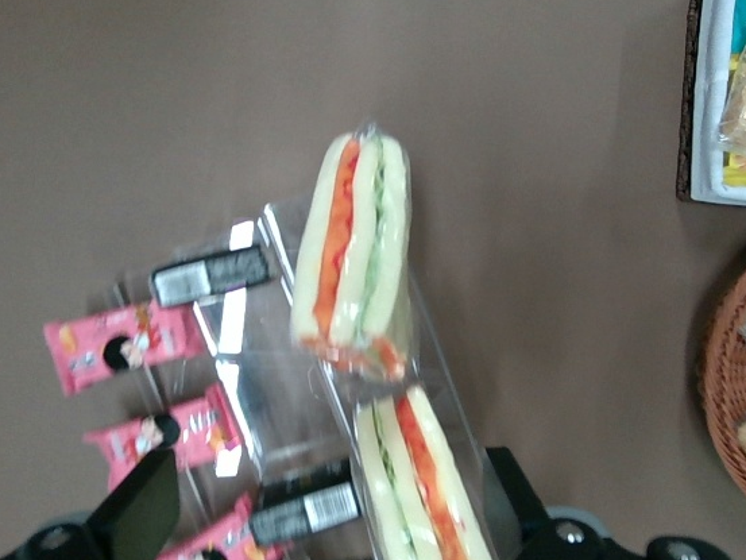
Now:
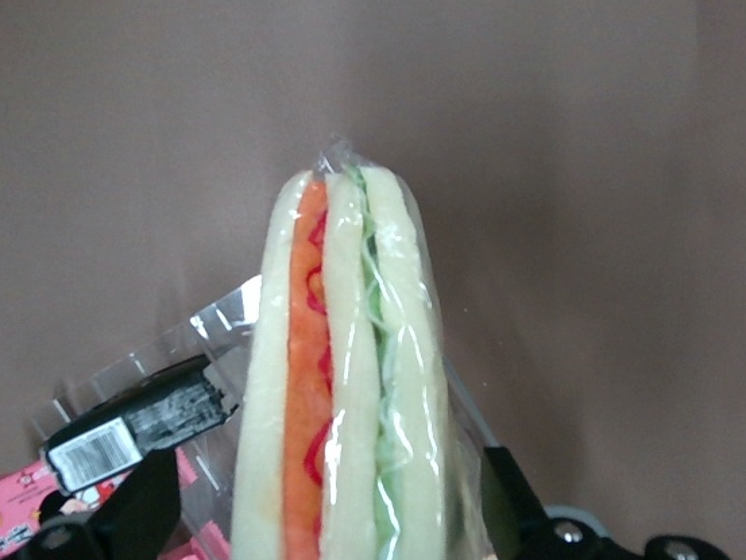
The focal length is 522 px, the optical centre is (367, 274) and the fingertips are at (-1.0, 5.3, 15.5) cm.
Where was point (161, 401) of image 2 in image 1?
[230, 260]
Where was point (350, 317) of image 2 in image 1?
[368, 201]
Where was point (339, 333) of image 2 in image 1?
[358, 210]
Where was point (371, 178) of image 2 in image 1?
[386, 143]
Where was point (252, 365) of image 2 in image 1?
[309, 218]
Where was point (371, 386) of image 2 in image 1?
[374, 233]
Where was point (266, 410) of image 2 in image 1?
[316, 239]
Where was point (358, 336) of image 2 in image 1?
[371, 210]
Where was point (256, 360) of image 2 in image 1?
[312, 216]
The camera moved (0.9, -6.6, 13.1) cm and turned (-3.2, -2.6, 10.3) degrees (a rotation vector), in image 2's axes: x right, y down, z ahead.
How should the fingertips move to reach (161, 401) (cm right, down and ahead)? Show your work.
In image 1: (230, 260)
Lens distortion: small
Corrected for the turn = (230, 260) rotated by (3.2, 2.6, -10.3) degrees = (252, 254)
Disparity in y = 254 - 401 = -147 px
Pixels from centre = 254 - 274 = -20 px
Depth = (focal length * move down - pixels from centre * move ahead) / disparity = (522 * (-6.6) - (-20) * 13.1) / (-147) = (-3445.2 - (-262)) / (-147) = -3183.2 / (-147) = 21.7 cm
Right of the camera = (x - centre x) * depth / focal length = (161 - 367) * 21.7 / 522 = -8.6 cm
Down from the camera = (y - centre y) * depth / focal length = (401 - 274) * 21.7 / 522 = 5.3 cm
Offset = (right, down, depth) - fingertips = (-8.6, 5.3, 21.7) - (-1.0, 5.3, 15.5) = (-7.6, 0.0, 6.2) cm
Between the fingers? no
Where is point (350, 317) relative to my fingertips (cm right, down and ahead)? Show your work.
In image 1: (368, 201)
Lens distortion: small
Corrected for the turn = (368, 201) rotated by (3.2, 2.6, -10.3) degrees = (376, 170)
Disparity in y = 170 - 317 = -147 px
Pixels from centre = 170 - 274 = -104 px
Depth = (focal length * move down - pixels from centre * move ahead) / disparity = (522 * (-6.6) - (-104) * 13.1) / (-147) = (-3445.2 - (-1362.4)) / (-147) = -2082.8 / (-147) = 14.2 cm
Right of the camera = (x - centre x) * depth / focal length = (350 - 367) * 14.2 / 522 = -0.5 cm
Down from the camera = (y - centre y) * depth / focal length = (317 - 274) * 14.2 / 522 = 1.2 cm
Offset = (right, down, depth) - fingertips = (-0.5, 1.2, 14.2) - (-1.0, 5.3, 15.5) = (0.5, -4.1, -1.3) cm
Between the fingers? no
